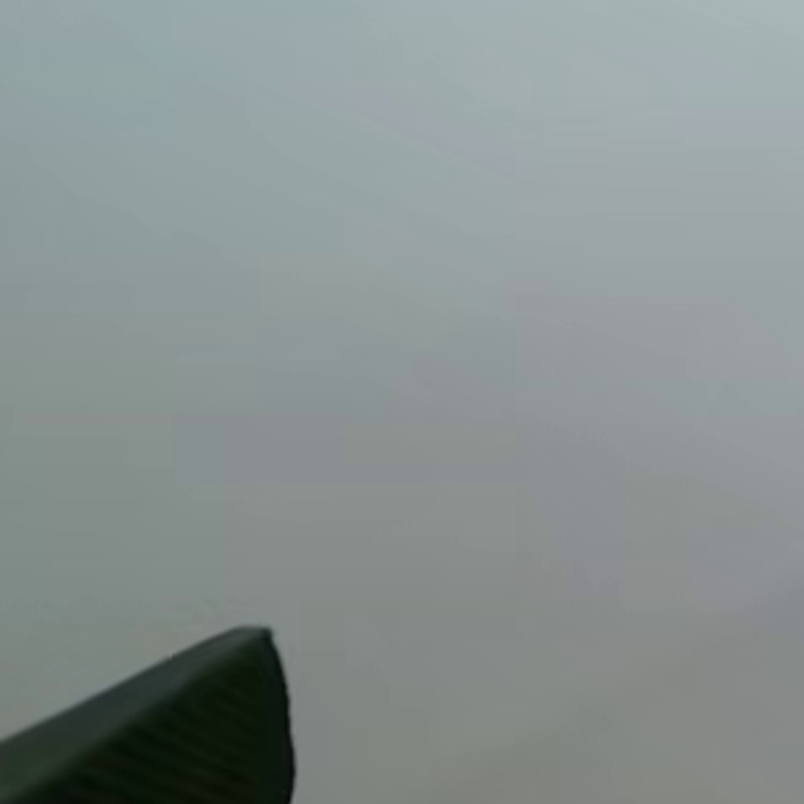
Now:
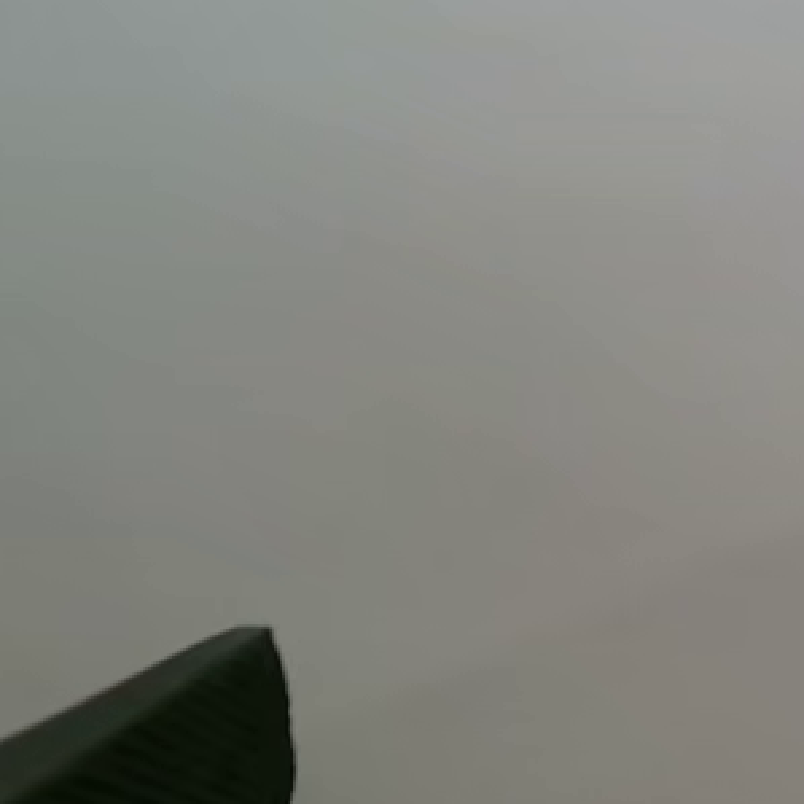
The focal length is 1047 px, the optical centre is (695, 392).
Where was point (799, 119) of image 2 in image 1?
[633, 233]
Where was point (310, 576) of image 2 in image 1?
hidden
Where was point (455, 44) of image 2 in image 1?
[281, 204]
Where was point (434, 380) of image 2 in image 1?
[305, 540]
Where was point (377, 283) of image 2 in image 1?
[233, 451]
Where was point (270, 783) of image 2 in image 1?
on the gripper
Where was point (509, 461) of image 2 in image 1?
[394, 610]
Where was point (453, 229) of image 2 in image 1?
[304, 386]
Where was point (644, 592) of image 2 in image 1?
[552, 721]
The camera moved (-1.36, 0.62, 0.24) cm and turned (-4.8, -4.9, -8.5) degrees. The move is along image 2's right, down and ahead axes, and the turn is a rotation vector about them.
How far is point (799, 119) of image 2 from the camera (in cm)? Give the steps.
Same point in image 1: (633, 233)
Lens distortion: small
With the camera's turn undone = (633, 233) rotated by (4.8, 4.9, 8.5) degrees = (753, 141)
Parallax in x = 753 − 799 = -46 px
Pixels from centre = 753 − 695 = 58 px
Depth = (focal length × move right − pixels from centre × move ahead) ÷ parallax = (1047 × (-1.36) − 58 × 0.24) ÷ (-46) = (-1423.92 − 13.92) ÷ (-46) = -1437.84 ÷ (-46) = 31.3 cm
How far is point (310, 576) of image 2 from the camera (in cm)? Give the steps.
Same point in image 1: hidden, so can't triangulate
Depth ≈ 36.1 cm
